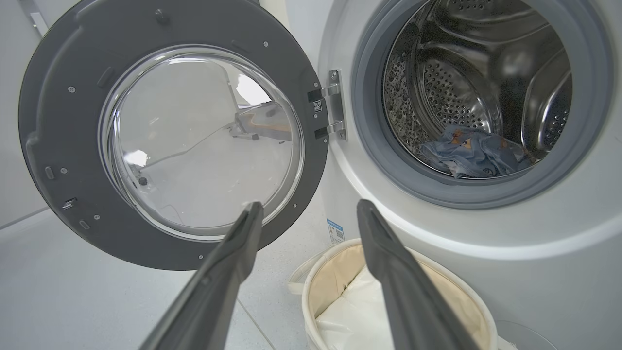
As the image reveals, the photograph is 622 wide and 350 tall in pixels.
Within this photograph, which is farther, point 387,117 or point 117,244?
point 387,117

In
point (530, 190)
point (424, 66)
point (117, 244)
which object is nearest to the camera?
point (530, 190)

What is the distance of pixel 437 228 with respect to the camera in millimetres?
442

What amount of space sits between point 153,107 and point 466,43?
0.69 metres

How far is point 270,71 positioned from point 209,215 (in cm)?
27.8

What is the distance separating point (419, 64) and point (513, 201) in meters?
0.48

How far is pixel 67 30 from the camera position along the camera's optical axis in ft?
0.87

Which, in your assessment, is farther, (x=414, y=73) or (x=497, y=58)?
(x=414, y=73)

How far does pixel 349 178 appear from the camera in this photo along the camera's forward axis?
55.4 cm

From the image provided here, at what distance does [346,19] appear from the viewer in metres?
0.40

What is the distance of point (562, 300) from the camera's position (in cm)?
30.4

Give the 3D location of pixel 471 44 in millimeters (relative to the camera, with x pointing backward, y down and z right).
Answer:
(-565, -312, 396)

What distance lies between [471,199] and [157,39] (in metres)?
0.51

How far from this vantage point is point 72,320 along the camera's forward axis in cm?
76.0

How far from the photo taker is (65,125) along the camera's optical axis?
28.8cm

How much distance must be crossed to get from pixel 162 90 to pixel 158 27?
79mm

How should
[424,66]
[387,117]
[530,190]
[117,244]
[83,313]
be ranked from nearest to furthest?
[530,190] < [117,244] < [387,117] < [424,66] < [83,313]

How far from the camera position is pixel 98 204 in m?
0.33

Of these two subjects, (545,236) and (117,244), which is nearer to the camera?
(545,236)

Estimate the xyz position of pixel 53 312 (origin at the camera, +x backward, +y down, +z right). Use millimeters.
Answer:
(-795, 496, -905)

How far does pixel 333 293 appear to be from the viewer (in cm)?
51.6

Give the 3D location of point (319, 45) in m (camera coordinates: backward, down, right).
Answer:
(-0.440, -0.237, 0.021)

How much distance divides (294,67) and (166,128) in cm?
22.8
